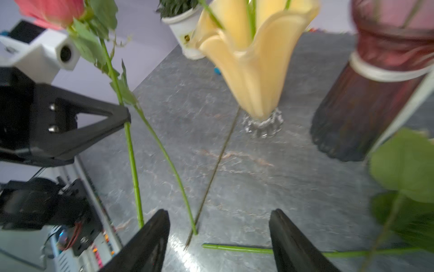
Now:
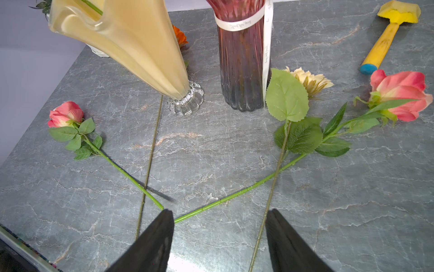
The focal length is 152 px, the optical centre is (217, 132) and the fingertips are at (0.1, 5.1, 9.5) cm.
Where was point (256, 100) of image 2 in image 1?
[353, 151]
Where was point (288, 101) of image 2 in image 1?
[409, 170]
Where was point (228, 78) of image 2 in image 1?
[329, 119]
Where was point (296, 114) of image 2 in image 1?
[420, 192]
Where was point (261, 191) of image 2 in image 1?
[340, 265]
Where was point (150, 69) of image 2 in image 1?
[253, 92]
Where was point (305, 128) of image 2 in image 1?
[426, 213]
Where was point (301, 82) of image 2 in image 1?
out of view
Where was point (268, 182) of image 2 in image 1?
[354, 259]
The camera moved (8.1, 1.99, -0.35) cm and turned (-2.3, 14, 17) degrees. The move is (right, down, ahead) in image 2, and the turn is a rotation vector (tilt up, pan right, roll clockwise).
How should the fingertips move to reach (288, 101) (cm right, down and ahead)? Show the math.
Same point in image 1: (409, 170)
Lens distortion: small
Without the rotation = (409, 170) rotated by (2.3, -14, -17) degrees = (335, 116)
Disparity in x = 335 - 288 = 47 px
Pixels from centre = 335 - 217 = 118 px
Depth = (focal length * move right - pixels from centre * move ahead) / disparity = (152 * 8.1 - 118 * (-0.35)) / 47 = (1231.2 - (-41.3)) / 47 = 1272.5 / 47 = 27.1 cm
Right of the camera: about 12.4 cm
Down from the camera: about -5.1 cm
Offset = (right, down, depth) - fingertips = (12.4, -5.1, 27.1) - (0.1, 5.1, 9.5) = (12.3, -10.2, 17.6) cm
Is that point where the fingertips would close? no
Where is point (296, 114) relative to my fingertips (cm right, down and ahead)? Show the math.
Same point in image 1: (420, 192)
Lens distortion: small
Without the rotation = (420, 192) rotated by (2.3, -14, -17) degrees = (345, 130)
Disparity in x = 345 - 296 = 49 px
Pixels from centre = 345 - 217 = 128 px
Depth = (focal length * move right - pixels from centre * move ahead) / disparity = (152 * 8.1 - 128 * (-0.35)) / 49 = (1231.2 - (-44.8)) / 49 = 1276 / 49 = 26.0 cm
Right of the camera: about 13.5 cm
Down from the camera: about -2.8 cm
Offset = (right, down, depth) - fingertips = (13.5, -2.8, 26.0) - (0.1, 5.1, 9.5) = (13.4, -7.9, 16.5) cm
Is that point where the fingertips would close? no
